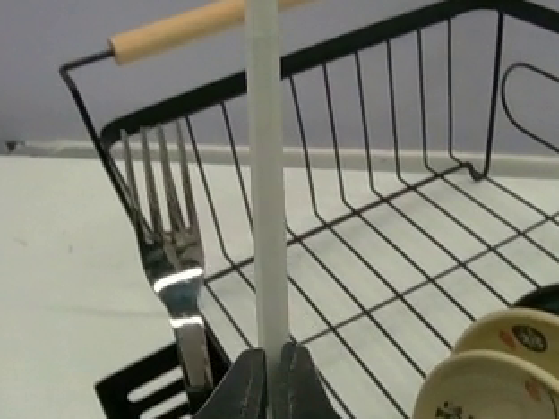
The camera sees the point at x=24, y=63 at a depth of 28.5 in.
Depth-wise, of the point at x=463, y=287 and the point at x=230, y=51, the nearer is the point at x=463, y=287.
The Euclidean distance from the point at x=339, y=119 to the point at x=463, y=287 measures 8.3 in.
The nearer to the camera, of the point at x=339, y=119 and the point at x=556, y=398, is the point at x=556, y=398.
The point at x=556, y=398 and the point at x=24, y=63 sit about 24.6 in from each other.
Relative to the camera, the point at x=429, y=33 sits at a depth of 21.9 in.
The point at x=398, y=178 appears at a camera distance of 23.3 in.
